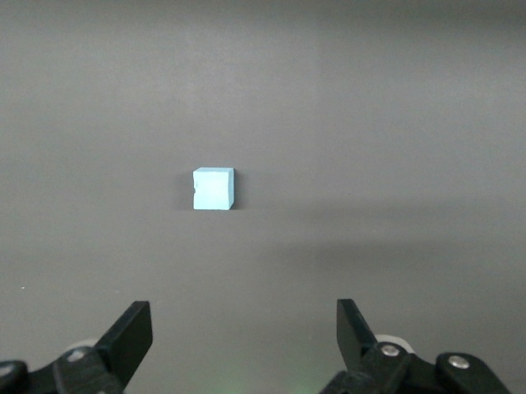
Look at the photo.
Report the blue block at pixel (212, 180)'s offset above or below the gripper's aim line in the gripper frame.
Up 6.3 cm
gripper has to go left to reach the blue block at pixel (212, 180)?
Yes
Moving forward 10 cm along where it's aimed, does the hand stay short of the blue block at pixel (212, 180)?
Yes
